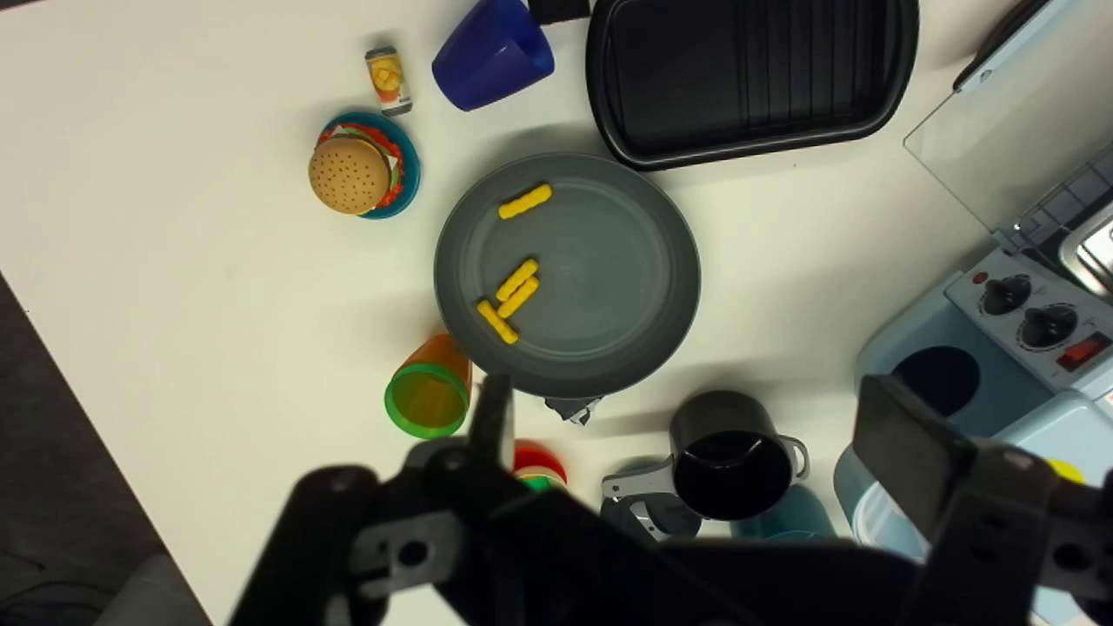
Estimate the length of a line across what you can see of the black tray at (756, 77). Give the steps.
Physical span: about 25.7 cm
Opposite edges: (587, 85), (906, 85)
Apparent span = 906 - 587 = 319 px
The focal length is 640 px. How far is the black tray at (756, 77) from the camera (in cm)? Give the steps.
Depth = focal length * physical span / apparent span = 640 * 25.7 / 319 = 51.6 cm
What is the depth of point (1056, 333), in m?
0.473
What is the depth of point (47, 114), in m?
0.601
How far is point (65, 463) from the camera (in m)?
1.763
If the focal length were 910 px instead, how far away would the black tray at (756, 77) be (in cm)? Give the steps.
Depth = focal length * physical span / apparent span = 910 * 25.7 / 319 = 73.3 cm
